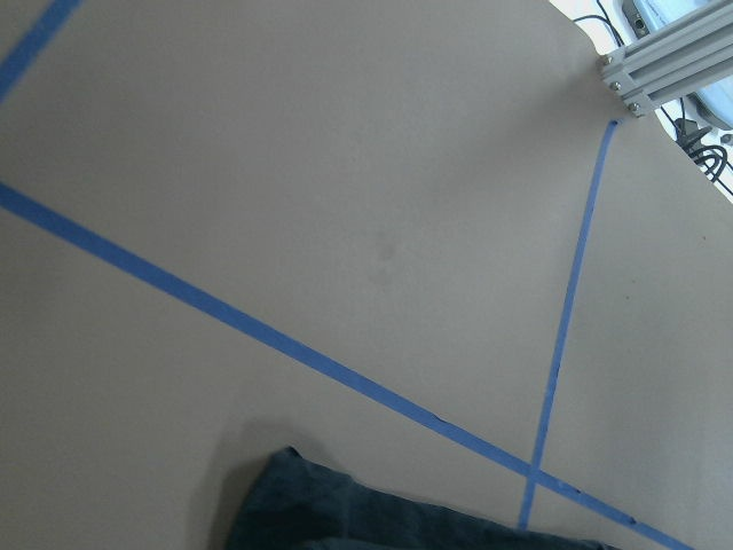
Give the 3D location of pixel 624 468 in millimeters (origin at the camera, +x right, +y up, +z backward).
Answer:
(221, -163, -455)

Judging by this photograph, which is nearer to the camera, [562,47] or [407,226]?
[407,226]

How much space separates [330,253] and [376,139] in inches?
3.62

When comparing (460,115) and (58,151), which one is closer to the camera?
(58,151)

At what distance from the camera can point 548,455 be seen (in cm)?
40.8

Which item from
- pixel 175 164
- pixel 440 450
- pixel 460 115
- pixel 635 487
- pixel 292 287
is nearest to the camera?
pixel 175 164

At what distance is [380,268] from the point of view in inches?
13.86

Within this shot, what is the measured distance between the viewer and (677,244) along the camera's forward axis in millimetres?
558

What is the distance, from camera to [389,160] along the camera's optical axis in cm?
37.1

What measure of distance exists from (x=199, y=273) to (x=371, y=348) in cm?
11.6

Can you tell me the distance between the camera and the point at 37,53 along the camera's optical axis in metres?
0.263

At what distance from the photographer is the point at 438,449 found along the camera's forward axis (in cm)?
35.4

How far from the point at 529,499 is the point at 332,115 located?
30.7cm

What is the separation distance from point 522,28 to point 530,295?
240 mm

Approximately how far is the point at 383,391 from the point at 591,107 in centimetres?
35.6

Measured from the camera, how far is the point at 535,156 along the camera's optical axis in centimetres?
45.6

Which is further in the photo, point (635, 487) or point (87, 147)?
point (635, 487)

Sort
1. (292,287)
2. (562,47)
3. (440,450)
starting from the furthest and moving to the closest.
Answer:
(562,47) → (440,450) → (292,287)

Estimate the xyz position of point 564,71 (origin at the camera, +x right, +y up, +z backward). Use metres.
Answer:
(0.183, 0.192, -0.495)

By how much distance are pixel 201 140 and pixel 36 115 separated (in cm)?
8.0

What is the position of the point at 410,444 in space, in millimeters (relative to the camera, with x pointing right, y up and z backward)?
(28, -107, -343)

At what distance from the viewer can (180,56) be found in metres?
0.301

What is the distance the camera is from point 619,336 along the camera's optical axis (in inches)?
18.88
